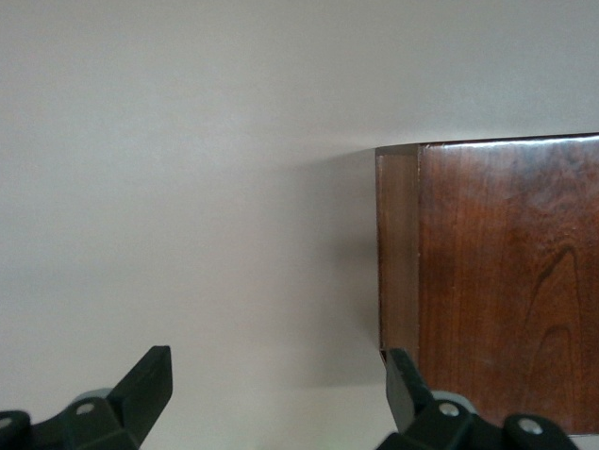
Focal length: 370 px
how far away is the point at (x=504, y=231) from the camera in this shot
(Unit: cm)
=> 37cm
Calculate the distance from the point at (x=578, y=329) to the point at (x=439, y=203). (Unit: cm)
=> 22cm
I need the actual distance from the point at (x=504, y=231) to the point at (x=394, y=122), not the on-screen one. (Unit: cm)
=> 26cm
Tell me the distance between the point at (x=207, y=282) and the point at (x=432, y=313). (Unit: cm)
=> 37cm
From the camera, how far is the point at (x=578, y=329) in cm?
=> 39cm
